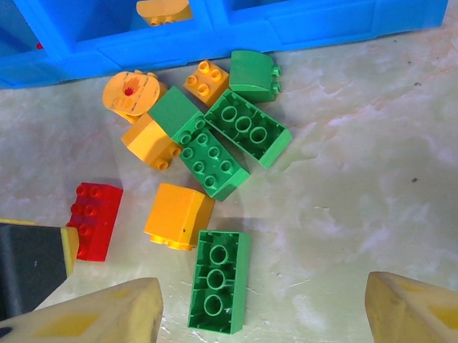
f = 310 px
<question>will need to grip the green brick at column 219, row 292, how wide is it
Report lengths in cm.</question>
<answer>3.6 cm</answer>
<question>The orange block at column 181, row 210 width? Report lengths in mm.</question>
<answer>42 mm</answer>
